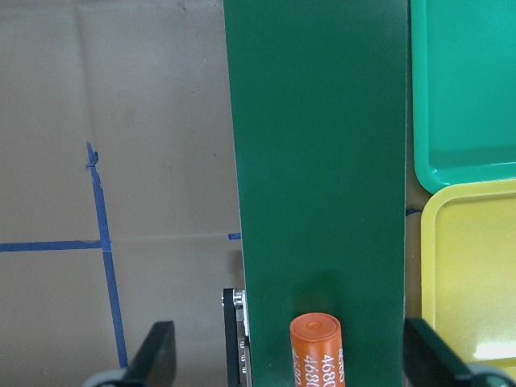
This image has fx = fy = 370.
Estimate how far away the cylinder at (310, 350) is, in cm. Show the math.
True size ≈ 4.3 cm
Edges: (292, 352), (342, 348)
Apparent size = √((342 − 292)² + (352 − 348)²) = 50 px
Depth = focal length × true size / apparent size = 370 × 4.3 / 50 = 31.8 cm
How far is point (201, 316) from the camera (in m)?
0.43
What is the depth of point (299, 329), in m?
0.32
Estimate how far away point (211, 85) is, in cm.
37.9
